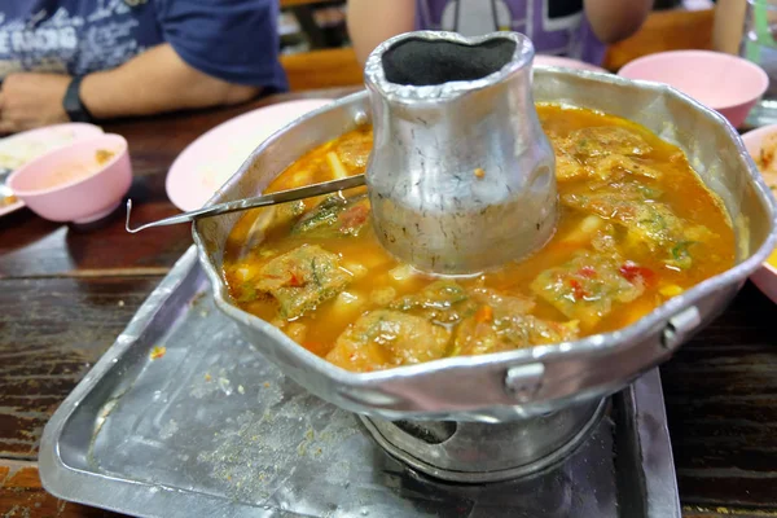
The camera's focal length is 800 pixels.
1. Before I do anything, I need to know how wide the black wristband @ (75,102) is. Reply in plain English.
It's about 2.2 cm across.
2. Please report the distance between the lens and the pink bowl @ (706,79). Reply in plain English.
The depth is 73.1 cm.
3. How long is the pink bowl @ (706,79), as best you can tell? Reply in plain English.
I'd guess 12.7 cm.
